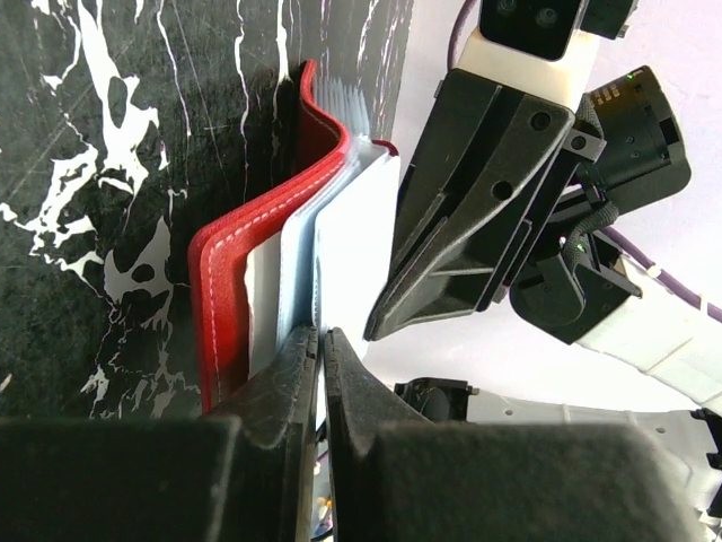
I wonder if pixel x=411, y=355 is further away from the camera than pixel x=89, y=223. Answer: yep
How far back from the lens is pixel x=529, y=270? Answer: 0.315 meters
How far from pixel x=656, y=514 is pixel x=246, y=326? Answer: 0.100 meters
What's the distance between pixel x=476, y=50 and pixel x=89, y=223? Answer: 0.197 meters
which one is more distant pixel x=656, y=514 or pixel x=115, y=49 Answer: pixel x=115, y=49
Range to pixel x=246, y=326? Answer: 0.119 meters
